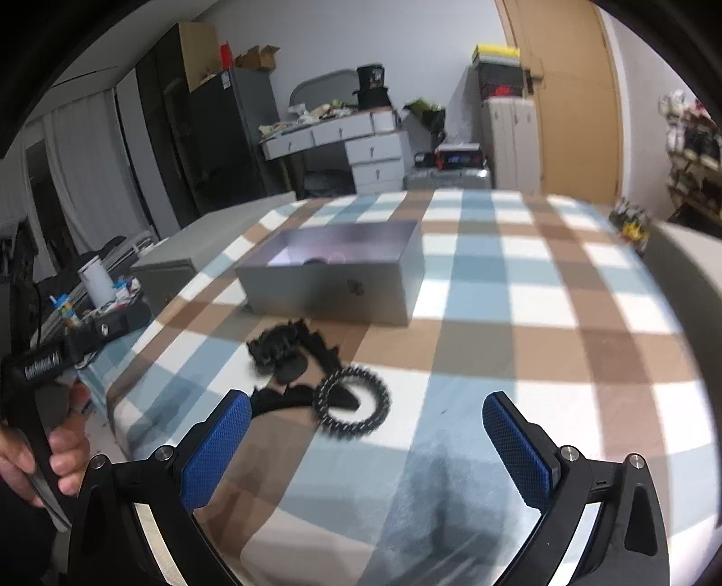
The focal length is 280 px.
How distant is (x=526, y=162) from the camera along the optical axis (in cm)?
122.6

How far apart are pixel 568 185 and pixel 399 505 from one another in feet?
7.842

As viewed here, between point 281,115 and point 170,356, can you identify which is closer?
point 170,356

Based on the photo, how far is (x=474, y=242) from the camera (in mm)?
352

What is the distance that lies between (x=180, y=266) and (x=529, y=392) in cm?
58.3

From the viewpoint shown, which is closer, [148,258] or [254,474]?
[254,474]

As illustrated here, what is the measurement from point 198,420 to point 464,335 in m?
0.240

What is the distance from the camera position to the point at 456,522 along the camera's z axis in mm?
111

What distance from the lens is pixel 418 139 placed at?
1.695 meters

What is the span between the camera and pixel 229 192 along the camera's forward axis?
191.3 centimetres

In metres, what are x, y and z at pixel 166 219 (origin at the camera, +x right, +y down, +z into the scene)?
(-2.195, -1.008, 2.318)

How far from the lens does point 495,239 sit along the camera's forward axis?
34.9cm

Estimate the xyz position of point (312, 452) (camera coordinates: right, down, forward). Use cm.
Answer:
(-3.6, 9.2, 16.3)

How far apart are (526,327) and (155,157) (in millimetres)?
3198

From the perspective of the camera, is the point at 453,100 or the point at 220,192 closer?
the point at 453,100

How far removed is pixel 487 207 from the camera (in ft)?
1.510

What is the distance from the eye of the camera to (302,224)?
1.842 feet
